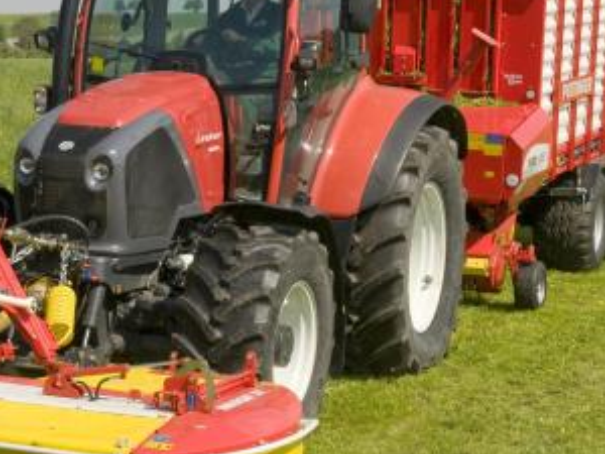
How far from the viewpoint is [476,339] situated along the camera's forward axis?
10.2 meters

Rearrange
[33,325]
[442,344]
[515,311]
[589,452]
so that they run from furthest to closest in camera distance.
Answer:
[515,311] → [442,344] → [589,452] → [33,325]

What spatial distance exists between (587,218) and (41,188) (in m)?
6.08

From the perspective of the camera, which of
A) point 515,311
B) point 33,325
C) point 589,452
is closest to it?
point 33,325

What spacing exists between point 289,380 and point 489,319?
351 cm

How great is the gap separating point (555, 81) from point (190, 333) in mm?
5291

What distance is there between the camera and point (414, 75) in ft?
37.1

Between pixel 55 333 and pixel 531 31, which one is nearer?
pixel 55 333

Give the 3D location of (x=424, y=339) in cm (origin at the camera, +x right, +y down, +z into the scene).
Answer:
(65, 60, 928)

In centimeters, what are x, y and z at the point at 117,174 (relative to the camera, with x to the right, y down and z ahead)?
(-78, -22, 727)

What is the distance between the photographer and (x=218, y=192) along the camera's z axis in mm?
8109

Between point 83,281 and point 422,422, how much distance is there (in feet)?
6.45

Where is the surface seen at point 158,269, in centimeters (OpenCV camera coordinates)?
(-63, 18, 748)

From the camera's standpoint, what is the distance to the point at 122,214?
731cm

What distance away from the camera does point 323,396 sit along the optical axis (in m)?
8.23

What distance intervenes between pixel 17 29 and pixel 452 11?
2890 mm

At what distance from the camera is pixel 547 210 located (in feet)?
41.5

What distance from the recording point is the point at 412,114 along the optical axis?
916 cm

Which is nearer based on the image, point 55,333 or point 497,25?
point 55,333

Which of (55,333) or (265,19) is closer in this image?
(55,333)

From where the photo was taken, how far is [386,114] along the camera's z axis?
906 cm

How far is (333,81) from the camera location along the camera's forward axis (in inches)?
348

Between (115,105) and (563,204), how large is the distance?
571 centimetres
